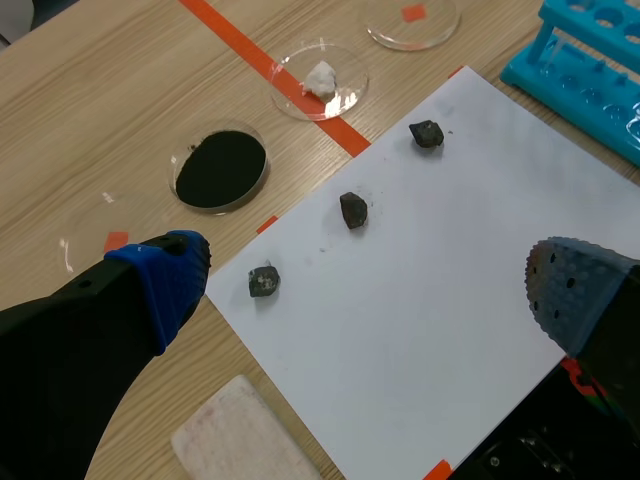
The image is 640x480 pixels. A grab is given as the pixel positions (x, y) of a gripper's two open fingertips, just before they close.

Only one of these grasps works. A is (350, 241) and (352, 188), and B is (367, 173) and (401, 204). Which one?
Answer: A

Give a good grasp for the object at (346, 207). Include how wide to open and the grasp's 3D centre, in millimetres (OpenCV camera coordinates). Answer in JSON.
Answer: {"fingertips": [[328, 216], [380, 211]], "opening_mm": 41, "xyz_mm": [24, -26, 307]}

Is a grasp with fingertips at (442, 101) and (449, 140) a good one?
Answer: No

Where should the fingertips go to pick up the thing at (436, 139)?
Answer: [[422, 119], [429, 160]]

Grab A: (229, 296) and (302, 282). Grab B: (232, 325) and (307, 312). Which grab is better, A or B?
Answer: A

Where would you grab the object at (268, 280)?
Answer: [[254, 263], [276, 306]]

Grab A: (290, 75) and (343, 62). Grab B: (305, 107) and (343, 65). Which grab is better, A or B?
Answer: B

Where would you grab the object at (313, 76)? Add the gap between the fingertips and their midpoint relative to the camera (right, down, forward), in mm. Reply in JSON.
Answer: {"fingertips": [[292, 89], [347, 80]], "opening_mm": 51, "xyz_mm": [-4, -149, 359]}

